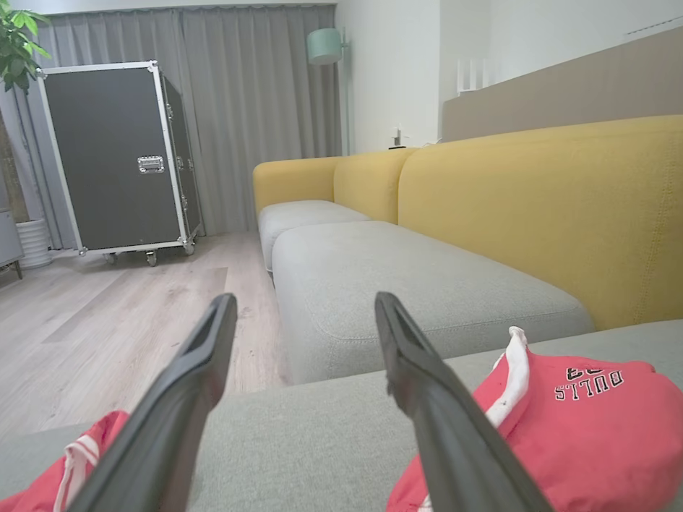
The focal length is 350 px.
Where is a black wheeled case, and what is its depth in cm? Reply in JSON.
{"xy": [116, 160], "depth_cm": 222.0}
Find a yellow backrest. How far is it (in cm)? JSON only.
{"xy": [563, 216], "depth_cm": 76.3}
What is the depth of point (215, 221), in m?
3.500
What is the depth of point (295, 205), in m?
2.420
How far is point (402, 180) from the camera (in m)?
1.573
